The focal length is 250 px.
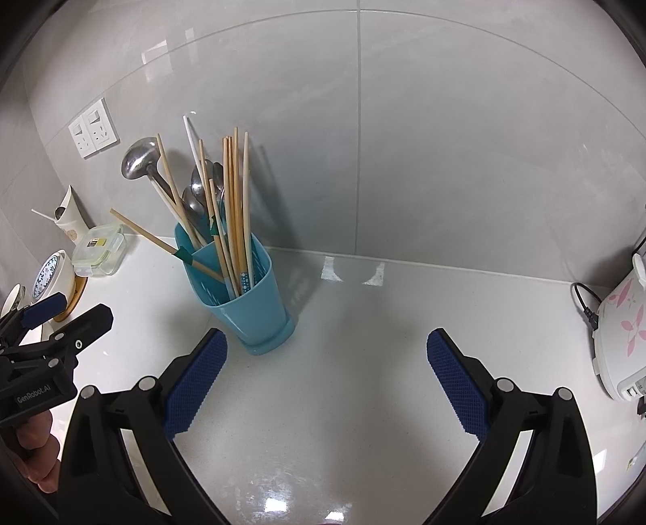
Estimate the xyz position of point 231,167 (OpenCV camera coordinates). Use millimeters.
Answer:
(-107, -104, 242)

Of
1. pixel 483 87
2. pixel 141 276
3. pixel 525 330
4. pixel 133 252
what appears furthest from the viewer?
pixel 133 252

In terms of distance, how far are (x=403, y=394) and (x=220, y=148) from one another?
385mm

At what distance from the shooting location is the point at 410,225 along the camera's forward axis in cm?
32.6

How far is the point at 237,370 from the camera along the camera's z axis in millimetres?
290

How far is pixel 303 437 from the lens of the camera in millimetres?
237

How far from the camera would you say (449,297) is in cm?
34.2

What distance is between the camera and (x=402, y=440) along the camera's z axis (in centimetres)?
22.7

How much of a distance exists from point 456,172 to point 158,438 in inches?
12.54

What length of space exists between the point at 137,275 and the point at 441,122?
56.9cm

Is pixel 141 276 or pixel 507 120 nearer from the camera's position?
pixel 507 120

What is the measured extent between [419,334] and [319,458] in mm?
206

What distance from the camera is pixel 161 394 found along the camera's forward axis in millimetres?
61

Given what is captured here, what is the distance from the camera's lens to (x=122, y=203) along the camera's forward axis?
392mm

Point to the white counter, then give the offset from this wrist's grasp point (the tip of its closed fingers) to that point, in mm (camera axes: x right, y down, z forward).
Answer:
(363, 364), offset (42, 90, 163)

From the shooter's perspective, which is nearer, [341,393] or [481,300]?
[341,393]

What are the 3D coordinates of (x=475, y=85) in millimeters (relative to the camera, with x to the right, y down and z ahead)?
(140, -171, 162)

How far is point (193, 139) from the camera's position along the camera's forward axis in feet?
0.868
